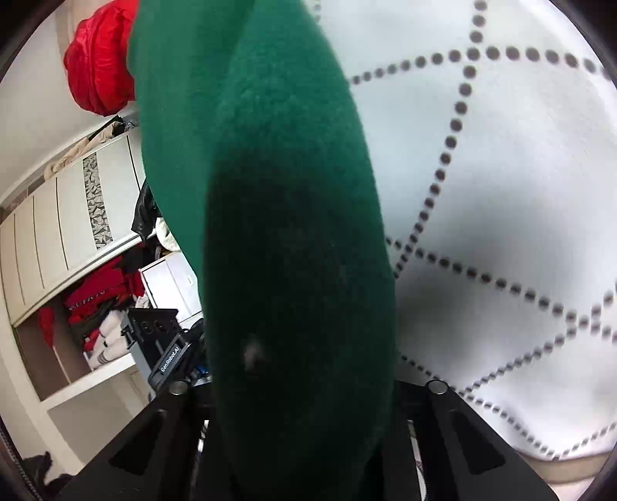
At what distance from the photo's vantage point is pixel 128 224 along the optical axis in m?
1.278

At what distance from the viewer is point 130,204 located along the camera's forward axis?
1303mm
